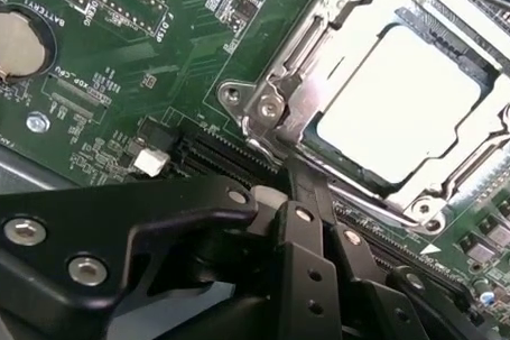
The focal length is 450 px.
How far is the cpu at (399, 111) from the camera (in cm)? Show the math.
True size ≈ 4.4 cm
Edges: (360, 164), (443, 54)
Size in pixels = √((443 − 360)² + (164 − 54)²) = 138 px
Depth = focal length × true size / size in pixels = 450 × 4.4 / 138 = 14.3 cm
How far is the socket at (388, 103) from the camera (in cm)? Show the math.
True size ≈ 7.0 cm
Edges: (327, 172), (475, 6)
Size in pixels = √((475 − 327)² + (172 − 6)²) = 222 px
Depth = focal length × true size / size in pixels = 450 × 7.0 / 222 = 14.2 cm
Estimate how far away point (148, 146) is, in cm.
14.4
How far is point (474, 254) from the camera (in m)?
0.178
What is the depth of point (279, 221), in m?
0.114
